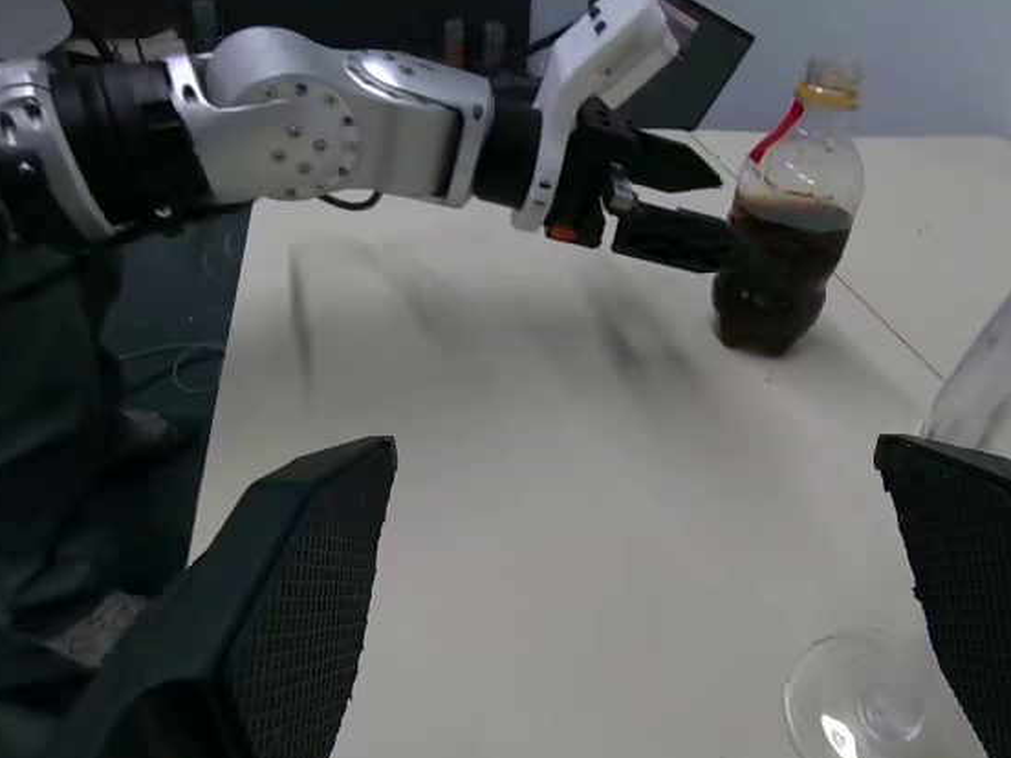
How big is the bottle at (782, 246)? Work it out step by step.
Physical size ~ 15.3 cm
Endpoints: (751, 349), (839, 60)
Size in pixels = sqrt((839 - 751)**2 + (349 - 60)**2) = 302 px
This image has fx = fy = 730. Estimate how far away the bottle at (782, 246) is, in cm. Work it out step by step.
Depth = focal length * physical size / size in pixels = 730 * 15.3 / 302 = 37.0 cm
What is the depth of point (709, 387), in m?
0.386
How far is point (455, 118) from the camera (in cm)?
31.0
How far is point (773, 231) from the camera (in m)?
0.364
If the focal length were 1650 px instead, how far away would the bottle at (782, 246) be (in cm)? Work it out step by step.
Depth = focal length * physical size / size in pixels = 1650 * 15.3 / 302 = 83.6 cm
